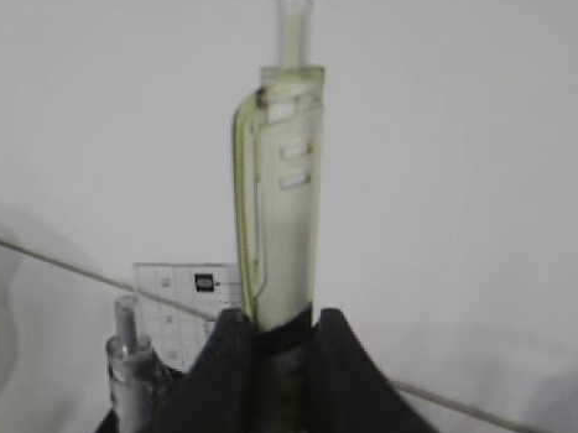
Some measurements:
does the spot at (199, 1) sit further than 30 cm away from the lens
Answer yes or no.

yes

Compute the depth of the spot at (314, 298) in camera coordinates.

31.2 cm

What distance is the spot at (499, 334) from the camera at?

29.9 cm

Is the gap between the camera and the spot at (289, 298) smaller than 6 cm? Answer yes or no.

no

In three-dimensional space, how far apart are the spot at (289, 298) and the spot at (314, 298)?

20.6 cm

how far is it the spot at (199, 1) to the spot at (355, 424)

49.6 cm

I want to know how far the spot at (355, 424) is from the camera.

7.9 cm

